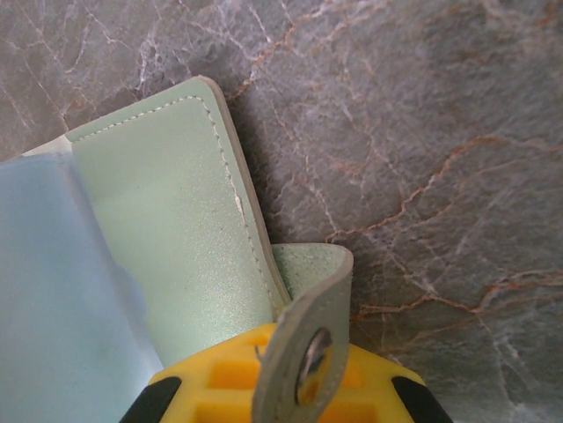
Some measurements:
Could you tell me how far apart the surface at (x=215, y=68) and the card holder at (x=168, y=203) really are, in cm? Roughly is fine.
I'd say 4 centimetres.

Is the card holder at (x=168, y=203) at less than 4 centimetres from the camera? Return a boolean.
false

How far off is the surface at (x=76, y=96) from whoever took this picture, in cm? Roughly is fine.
It's roughly 10 centimetres from the lens.

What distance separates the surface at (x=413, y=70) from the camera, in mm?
Roughly 58 millimetres.

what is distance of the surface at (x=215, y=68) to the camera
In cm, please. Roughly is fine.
About 8 centimetres.

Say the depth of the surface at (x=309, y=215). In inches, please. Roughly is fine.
About 3 inches from the camera.

